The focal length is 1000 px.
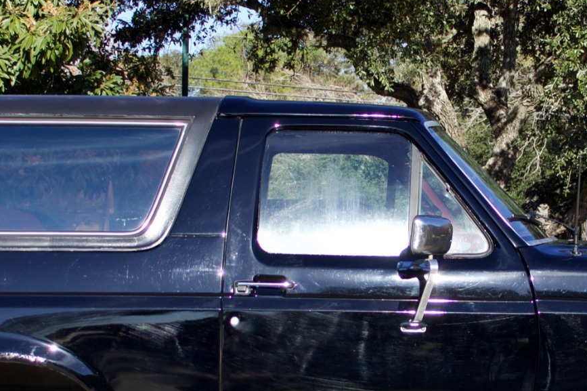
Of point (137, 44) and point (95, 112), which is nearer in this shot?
point (95, 112)

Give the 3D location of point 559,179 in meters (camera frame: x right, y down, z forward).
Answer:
(5.03, -0.30, 18.94)

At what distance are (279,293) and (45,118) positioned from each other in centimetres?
134

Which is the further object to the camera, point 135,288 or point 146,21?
point 146,21

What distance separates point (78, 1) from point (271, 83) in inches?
486

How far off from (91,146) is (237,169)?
0.68 m

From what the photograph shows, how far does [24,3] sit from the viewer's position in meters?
11.0

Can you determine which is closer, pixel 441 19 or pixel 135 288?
pixel 135 288

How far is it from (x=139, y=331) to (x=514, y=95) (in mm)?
14075

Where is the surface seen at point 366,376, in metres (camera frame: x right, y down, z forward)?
(0.31, 0.77, 4.20)

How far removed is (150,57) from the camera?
52.5 feet

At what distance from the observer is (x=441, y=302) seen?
426 cm

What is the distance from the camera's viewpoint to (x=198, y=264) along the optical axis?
4278mm

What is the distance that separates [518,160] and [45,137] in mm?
15759

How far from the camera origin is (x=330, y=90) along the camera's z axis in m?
26.8

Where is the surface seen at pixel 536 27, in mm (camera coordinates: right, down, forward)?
(3953, -2720, 16427)

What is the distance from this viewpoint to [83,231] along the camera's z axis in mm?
4375

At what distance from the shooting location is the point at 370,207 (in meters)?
4.43

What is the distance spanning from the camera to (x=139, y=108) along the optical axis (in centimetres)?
458

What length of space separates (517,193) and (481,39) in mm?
8376

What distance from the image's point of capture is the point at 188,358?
420 centimetres
